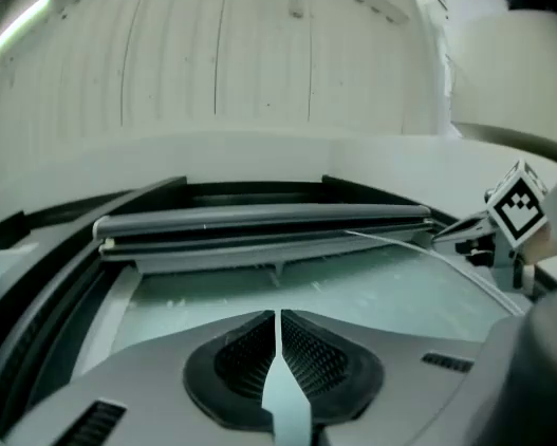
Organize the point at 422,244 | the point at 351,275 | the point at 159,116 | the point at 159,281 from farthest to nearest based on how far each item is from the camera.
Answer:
the point at 159,116
the point at 422,244
the point at 351,275
the point at 159,281

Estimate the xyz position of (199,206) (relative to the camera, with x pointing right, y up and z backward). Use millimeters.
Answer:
(-428, 94, -812)

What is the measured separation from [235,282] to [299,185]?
2.761ft

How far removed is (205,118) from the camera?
38.03 inches

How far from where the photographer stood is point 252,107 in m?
1.03

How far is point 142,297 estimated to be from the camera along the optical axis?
0.19 meters

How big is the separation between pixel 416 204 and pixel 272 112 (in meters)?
1.12

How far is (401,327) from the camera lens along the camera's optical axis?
0.17 metres

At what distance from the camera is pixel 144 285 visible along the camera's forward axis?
20.9 cm

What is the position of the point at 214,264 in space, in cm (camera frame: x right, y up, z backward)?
(-10.8, -6.9, -25.0)

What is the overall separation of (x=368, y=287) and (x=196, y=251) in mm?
292

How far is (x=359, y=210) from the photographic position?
0.980ft

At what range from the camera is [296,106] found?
1112mm

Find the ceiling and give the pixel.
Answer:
[214, 63]

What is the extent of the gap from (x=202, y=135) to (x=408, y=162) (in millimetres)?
966

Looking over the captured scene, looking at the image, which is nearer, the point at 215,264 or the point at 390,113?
the point at 215,264

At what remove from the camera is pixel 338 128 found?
126.9 centimetres

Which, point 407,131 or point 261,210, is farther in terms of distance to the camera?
point 407,131
